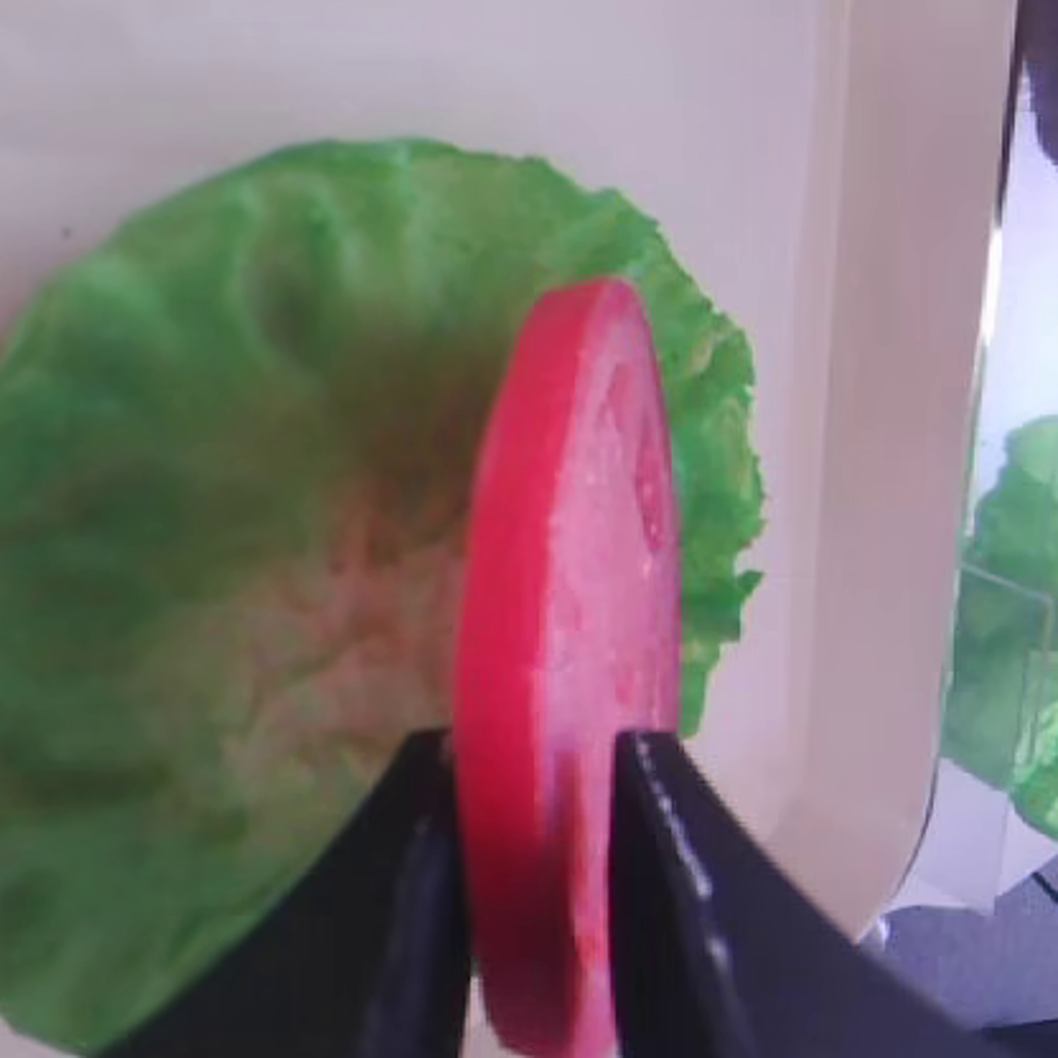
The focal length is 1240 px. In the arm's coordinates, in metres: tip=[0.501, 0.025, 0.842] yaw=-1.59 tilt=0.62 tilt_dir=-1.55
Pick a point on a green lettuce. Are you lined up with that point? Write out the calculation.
Green lettuce: pixel (181, 652)
Where the gripper would land if lowered straight down: (354, 635)
Offset right in the image ≈ -0.021 m
Offset up in the image ≈ 0.004 m
Image right, in the arm's axes = (cos(yaw), sin(yaw)) = (cos(-1.59), sin(-1.59)) = (-0.019, -1.000)
Image up, in the arm's axes = (-sin(yaw), cos(yaw)) = (1.000, -0.019)
Move = offset right × image right + offset up × image up = -0.021 × (-0.019, -1.000) + 0.004 × (1.000, -0.019) = (0.004, 0.021) m
New position = tip + move = (0.501, 0.025) + (0.004, 0.021) = (0.505, 0.046) m
Distance to move = √(0.004² + 0.021²) = 0.021 m
Lined up (within 0.02 m)? 0.021 ≥ 0.02, so no
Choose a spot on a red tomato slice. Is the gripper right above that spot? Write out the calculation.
Red tomato slice: pixel (570, 652)
Where the gripper would land if lowered straight down: (354, 635)
Offset right in the image ≈ -0.006 m (measured parallel to the ground, though from here the point appears right of the landing spot)
Offset up in the image ≈ 0.020 m
Image right, in the arm's axes = (cos(yaw), sin(yaw)) = (cos(-1.59), sin(-1.59)) = (-0.019, -1.000)
Image up, in the arm's axes = (-sin(yaw), cos(yaw)) = (1.000, -0.019)
Move = offset right × image right + offset up × image up = -0.006 × (-0.019, -1.000) + 0.020 × (1.000, -0.019) = (0.020, 0.006) m
New position = tip + move = (0.501, 0.025) + (0.020, 0.006) = (0.521, 0.031) m
Distance to move = √(0.020² + 0.006²) = 0.021 m
Lined up (within 0.02 m)? 0.021 ≥ 0.02, so no
